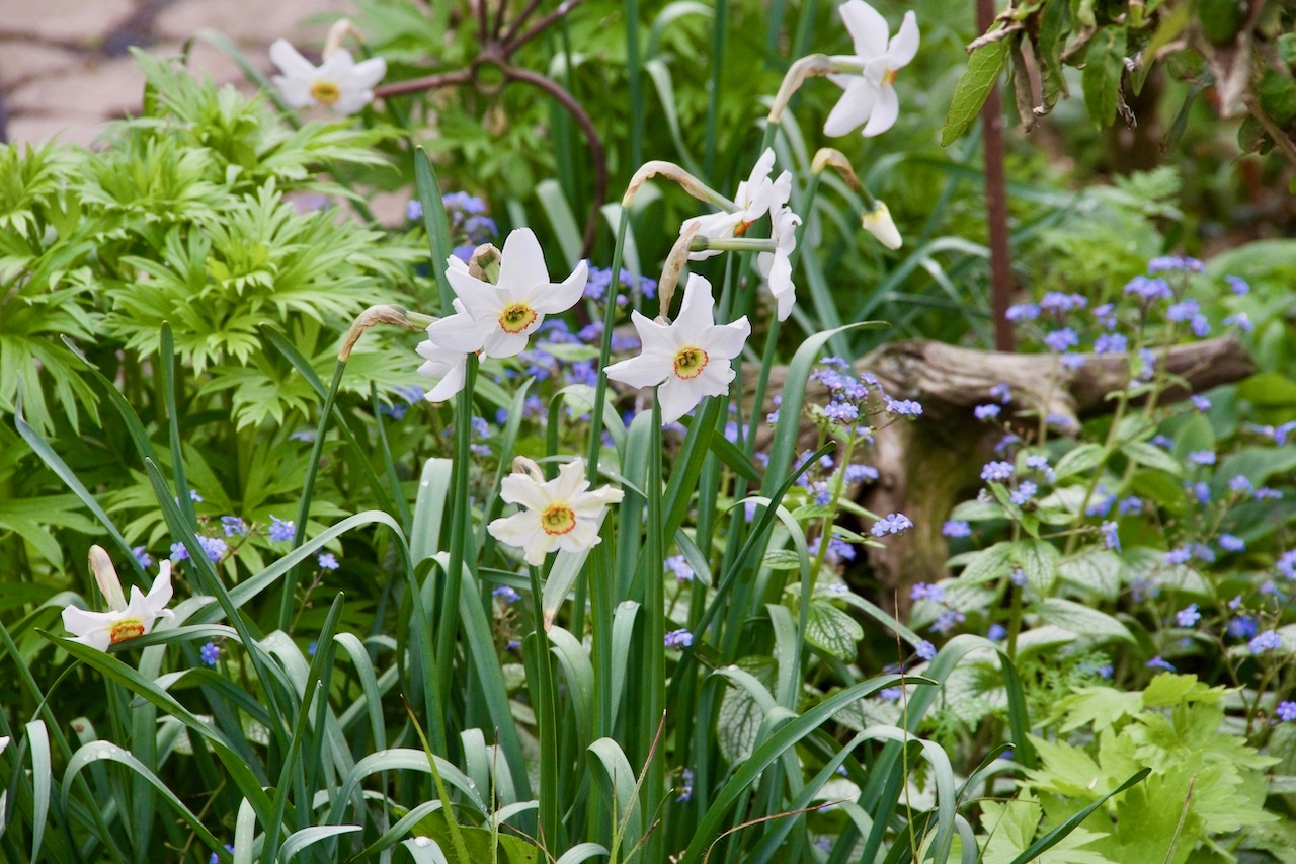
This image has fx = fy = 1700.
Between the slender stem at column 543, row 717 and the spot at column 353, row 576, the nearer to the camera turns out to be the slender stem at column 543, row 717.
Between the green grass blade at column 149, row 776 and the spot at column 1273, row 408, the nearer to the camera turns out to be the green grass blade at column 149, row 776.
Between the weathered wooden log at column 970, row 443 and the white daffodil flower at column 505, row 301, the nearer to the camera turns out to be the white daffodil flower.
